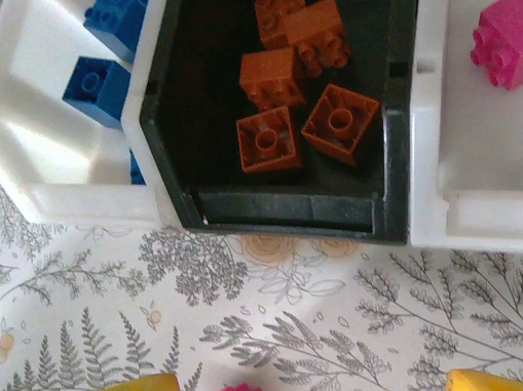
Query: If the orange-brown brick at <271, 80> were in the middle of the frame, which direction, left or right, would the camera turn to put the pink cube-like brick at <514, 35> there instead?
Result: right
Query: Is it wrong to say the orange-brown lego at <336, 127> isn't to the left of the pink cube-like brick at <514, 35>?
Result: yes
